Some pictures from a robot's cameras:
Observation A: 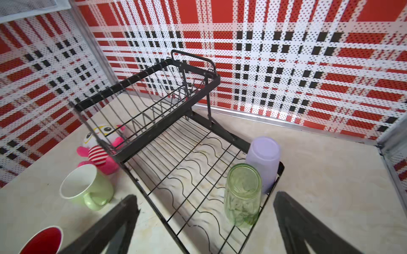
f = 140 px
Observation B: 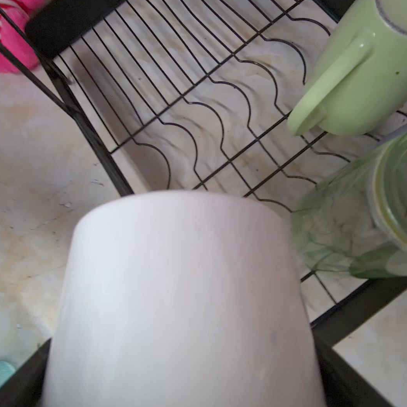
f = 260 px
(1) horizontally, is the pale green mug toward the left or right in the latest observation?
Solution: Right.
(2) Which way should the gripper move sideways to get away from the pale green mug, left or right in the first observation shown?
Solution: Right.
